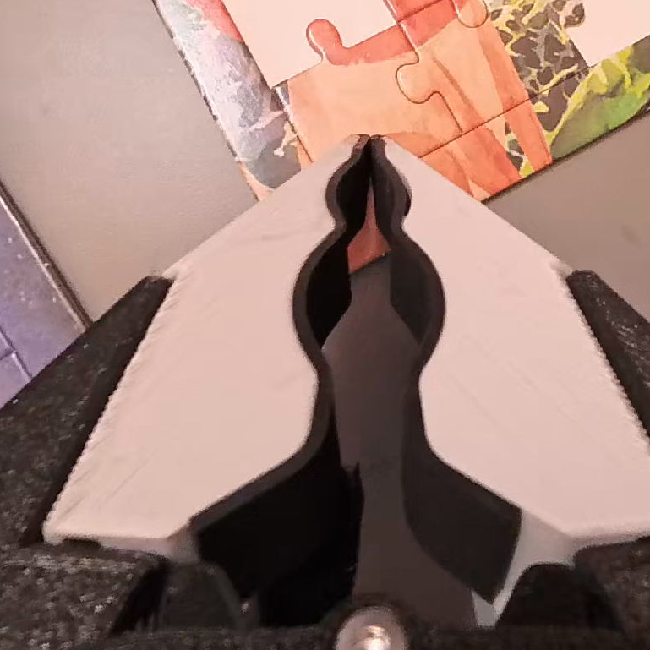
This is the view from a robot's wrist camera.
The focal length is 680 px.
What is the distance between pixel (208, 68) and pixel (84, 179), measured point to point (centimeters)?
about 3.9 cm
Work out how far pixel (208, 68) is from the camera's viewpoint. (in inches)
about 6.2 in
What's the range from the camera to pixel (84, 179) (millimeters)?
about 159 mm
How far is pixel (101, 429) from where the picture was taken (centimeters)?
about 7.8 cm
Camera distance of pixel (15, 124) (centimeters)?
about 16.1 cm
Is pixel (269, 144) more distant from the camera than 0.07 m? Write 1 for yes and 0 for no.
1
